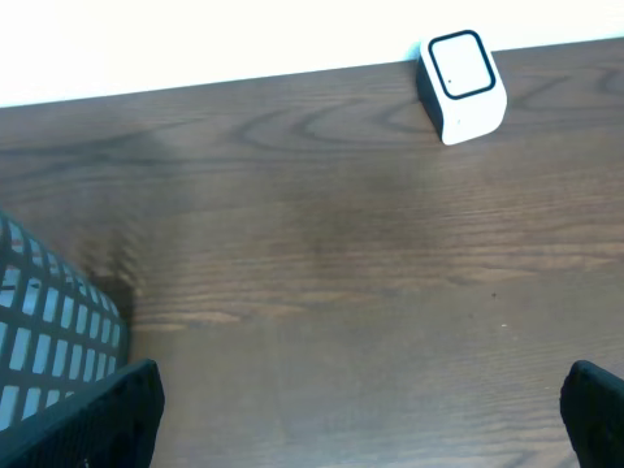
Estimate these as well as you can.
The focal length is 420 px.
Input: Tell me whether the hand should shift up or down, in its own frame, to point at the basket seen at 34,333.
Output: Down
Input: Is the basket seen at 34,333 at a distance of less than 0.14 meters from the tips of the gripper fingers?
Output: No
